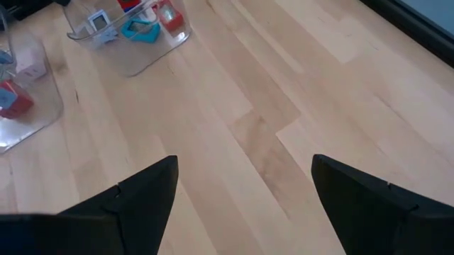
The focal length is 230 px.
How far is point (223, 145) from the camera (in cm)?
31.8
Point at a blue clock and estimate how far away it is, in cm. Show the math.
Position in the image: (137, 30)
Edges: (139, 40), (142, 19)
Size in the image = √((142 − 139)² + (40 − 19)²) = 21 px
Physical size ≈ 4.0 cm
Depth = focal length × physical size ÷ size in the image = 230 × 4.0 ÷ 21 = 43.8 cm
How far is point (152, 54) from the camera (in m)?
0.402
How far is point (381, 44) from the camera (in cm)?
32.9
